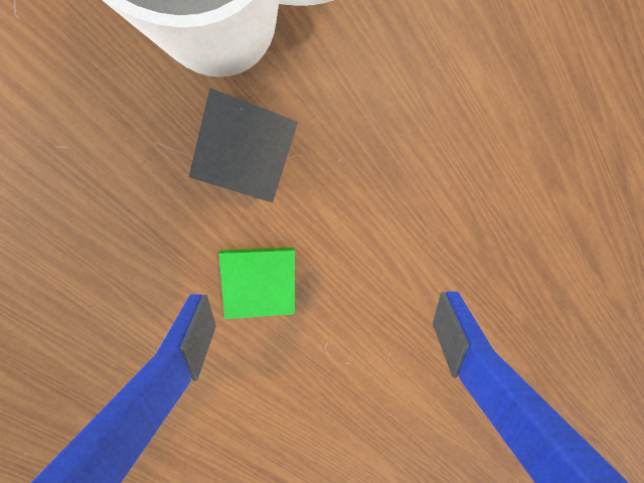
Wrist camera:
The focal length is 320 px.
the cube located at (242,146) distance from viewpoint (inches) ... 6.3
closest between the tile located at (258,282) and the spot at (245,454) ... tile located at (258,282)
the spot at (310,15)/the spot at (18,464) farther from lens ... spot at (18,464)
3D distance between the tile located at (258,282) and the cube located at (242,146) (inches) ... 3.9
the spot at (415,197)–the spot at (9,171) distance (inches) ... 9.8
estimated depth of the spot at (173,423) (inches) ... 10.2
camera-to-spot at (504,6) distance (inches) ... 7.9
